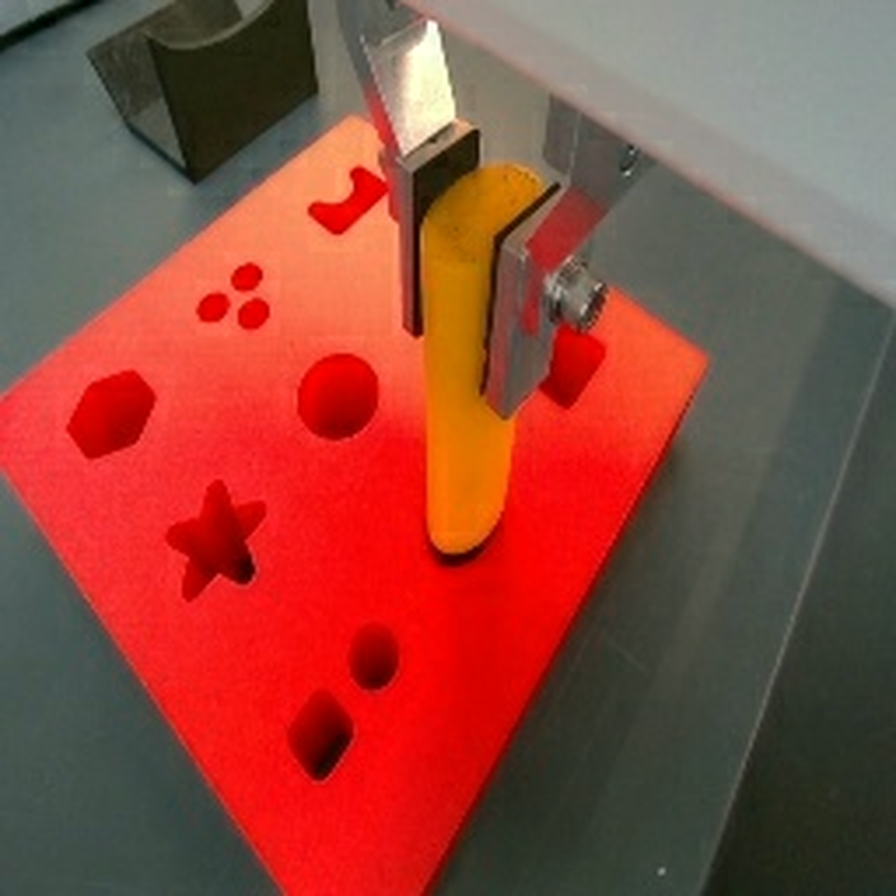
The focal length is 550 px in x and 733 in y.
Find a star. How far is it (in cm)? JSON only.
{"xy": [218, 537], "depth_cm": 22.1}
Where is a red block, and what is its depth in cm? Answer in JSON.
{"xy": [526, 705], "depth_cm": 18.7}
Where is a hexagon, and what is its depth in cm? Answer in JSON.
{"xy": [113, 418], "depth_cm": 24.8}
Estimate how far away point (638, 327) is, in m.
0.254
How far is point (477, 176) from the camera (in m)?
0.136
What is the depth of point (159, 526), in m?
0.207
